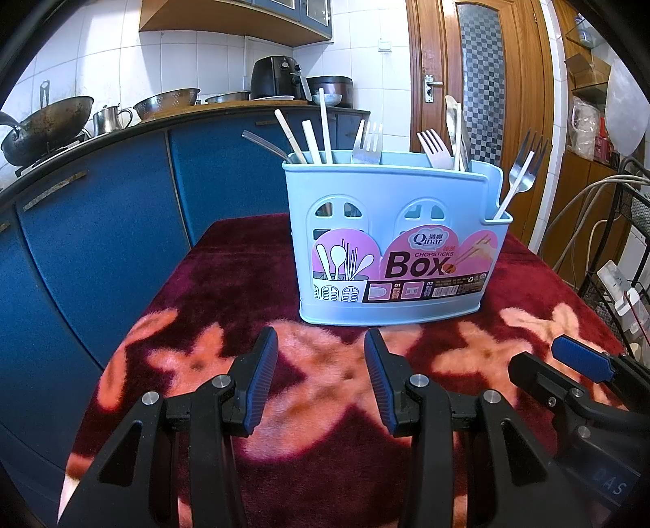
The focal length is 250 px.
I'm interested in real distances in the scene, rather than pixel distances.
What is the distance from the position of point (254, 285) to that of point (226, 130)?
52.5cm

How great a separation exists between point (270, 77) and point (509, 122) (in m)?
1.28

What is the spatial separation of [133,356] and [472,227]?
1.012ft

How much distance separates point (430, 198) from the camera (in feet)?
0.50

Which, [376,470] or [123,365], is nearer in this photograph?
[376,470]

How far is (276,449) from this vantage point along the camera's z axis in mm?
120

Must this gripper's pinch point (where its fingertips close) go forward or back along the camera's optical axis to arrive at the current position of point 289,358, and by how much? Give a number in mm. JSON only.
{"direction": "forward", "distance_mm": 55}

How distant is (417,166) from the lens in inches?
7.91

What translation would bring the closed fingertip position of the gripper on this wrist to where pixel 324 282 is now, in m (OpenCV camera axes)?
(0.001, -0.025, 0.068)

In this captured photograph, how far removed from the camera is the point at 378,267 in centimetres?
18.5

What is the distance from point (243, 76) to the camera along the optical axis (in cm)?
101.3

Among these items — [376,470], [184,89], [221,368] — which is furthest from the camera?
[184,89]

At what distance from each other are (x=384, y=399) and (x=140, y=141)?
0.59m

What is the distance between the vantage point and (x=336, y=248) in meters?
0.18

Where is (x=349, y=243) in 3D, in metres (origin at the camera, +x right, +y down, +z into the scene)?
(0.018, -0.019, 0.174)

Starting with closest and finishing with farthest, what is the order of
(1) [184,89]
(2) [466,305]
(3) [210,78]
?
1. (2) [466,305]
2. (1) [184,89]
3. (3) [210,78]

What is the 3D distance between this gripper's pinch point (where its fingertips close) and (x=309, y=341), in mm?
75

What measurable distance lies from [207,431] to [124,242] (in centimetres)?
54.1

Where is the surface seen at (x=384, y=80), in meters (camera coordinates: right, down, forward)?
(0.363, -1.138, 1.141)

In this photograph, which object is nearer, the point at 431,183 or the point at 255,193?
the point at 431,183

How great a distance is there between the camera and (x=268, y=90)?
91.0cm

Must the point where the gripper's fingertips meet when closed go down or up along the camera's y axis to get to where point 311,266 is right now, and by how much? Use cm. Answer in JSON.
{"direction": "up", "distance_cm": 3.8}

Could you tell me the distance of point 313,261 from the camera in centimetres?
18.8

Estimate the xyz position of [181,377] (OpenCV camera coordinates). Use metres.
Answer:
(-0.112, 0.084, 0.159)

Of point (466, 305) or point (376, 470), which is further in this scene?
point (466, 305)

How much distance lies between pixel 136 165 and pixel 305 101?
654 millimetres

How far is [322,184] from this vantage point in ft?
0.50
